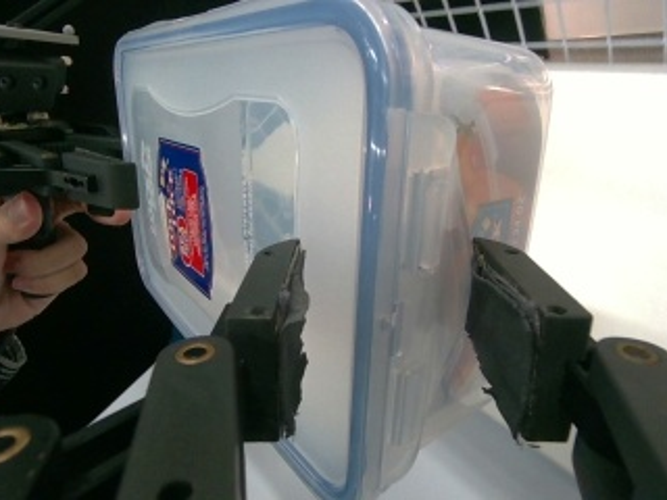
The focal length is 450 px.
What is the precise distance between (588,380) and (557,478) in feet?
0.95

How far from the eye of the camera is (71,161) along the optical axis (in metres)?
0.24

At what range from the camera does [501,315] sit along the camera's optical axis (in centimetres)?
8.3

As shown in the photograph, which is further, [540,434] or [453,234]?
[453,234]

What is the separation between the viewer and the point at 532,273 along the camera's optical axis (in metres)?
0.08

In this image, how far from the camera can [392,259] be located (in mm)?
86

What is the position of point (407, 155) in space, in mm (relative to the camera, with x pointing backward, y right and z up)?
(-81, 13, 17)

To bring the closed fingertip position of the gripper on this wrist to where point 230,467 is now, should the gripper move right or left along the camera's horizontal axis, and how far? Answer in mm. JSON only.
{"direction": "left", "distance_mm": 23}

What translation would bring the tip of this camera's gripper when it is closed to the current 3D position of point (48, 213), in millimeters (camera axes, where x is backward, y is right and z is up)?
(-186, -196, 30)

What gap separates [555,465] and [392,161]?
0.30 m

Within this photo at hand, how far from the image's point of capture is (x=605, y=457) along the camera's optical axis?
62mm

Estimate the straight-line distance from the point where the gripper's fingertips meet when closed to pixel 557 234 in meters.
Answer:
0.36

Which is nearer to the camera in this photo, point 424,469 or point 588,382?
point 588,382

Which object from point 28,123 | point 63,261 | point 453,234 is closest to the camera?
point 453,234

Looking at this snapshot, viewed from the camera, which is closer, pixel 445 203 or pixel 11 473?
pixel 11 473

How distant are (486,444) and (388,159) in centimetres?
31.7

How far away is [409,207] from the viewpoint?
0.278ft

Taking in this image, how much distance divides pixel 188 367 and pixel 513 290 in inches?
2.17

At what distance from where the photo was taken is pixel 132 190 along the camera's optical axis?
0.24 metres

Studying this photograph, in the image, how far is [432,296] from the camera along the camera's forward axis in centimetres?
9.5

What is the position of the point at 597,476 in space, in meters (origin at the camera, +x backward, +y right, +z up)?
(-0.064, 0.038, -0.033)

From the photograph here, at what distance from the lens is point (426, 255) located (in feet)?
0.30

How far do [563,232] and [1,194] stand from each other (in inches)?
16.58

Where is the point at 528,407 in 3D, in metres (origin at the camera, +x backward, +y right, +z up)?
(-0.073, 0.032, -0.026)

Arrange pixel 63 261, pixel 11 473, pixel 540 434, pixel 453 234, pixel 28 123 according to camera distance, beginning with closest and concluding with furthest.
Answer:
pixel 11 473
pixel 540 434
pixel 453 234
pixel 28 123
pixel 63 261

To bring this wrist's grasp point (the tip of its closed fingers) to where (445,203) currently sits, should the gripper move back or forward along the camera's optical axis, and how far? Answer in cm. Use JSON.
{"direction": "back", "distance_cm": 2.2}

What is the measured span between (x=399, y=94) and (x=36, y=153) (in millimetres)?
242
